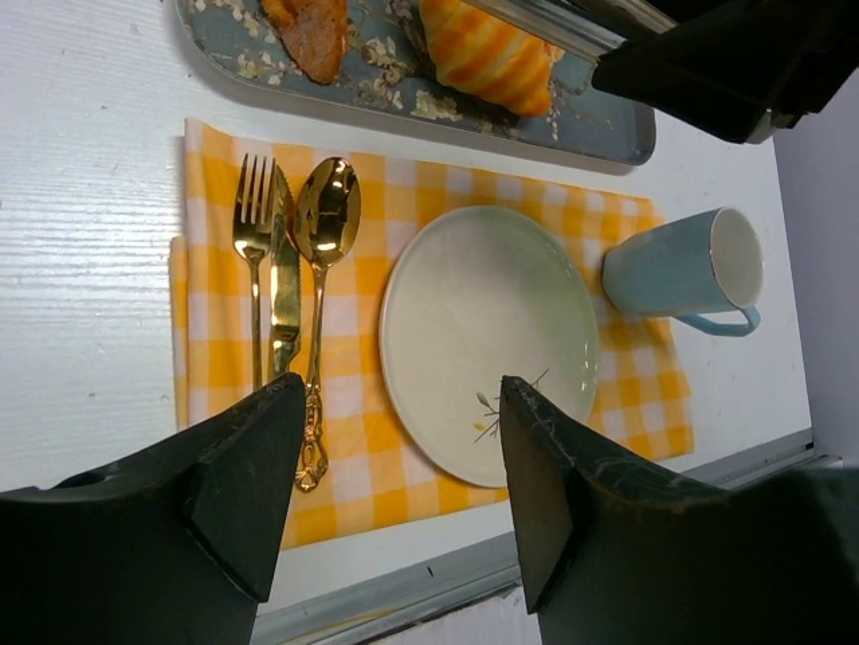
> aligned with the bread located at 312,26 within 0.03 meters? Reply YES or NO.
NO
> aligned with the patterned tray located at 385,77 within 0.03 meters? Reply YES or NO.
NO
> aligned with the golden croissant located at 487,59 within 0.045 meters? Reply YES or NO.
NO
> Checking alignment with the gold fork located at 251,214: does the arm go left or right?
left
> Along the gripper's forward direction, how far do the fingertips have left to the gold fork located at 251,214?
about 17.0 centimeters
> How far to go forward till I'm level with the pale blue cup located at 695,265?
about 21.3 centimeters
